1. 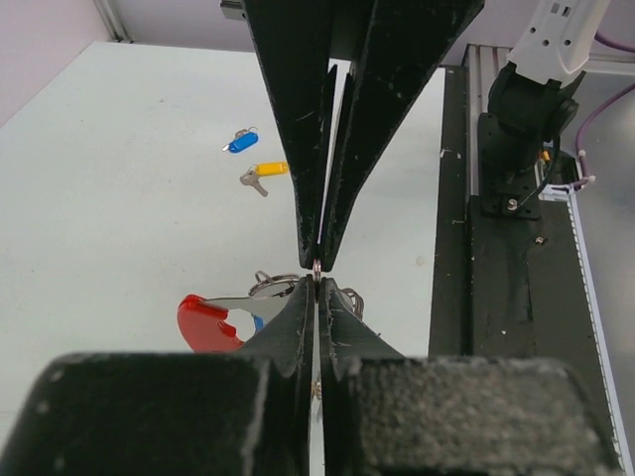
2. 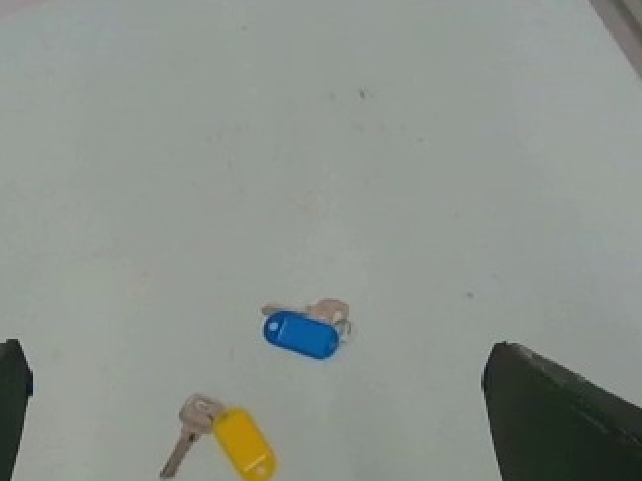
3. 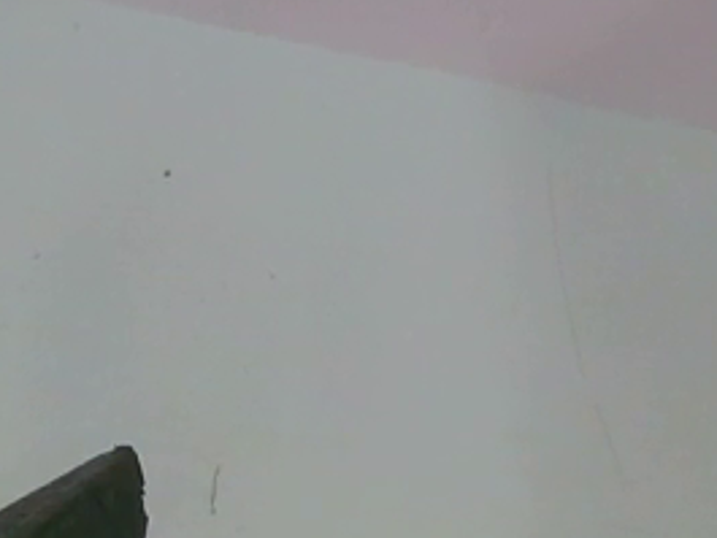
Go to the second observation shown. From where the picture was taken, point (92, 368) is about 48.9 cm away.
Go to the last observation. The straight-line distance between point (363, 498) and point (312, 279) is 14.9 cm.
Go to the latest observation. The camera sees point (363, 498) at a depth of 50.0 cm.
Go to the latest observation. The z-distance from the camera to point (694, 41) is 75.3 cm.
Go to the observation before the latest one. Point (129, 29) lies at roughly 66.8 cm from the camera.
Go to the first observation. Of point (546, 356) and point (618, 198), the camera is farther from point (618, 198).
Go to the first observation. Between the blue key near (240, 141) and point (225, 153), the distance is 3.0 cm.
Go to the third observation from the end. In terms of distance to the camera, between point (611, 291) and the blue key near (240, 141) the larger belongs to the blue key near (240, 141).
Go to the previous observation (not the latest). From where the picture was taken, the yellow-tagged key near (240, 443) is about 44.0 cm away.
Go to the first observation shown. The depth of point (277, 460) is 4.8 cm.
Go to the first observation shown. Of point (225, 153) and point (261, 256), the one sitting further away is point (225, 153).
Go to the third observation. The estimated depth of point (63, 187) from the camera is 62.0 cm.
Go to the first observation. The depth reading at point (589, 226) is 46.6 cm.
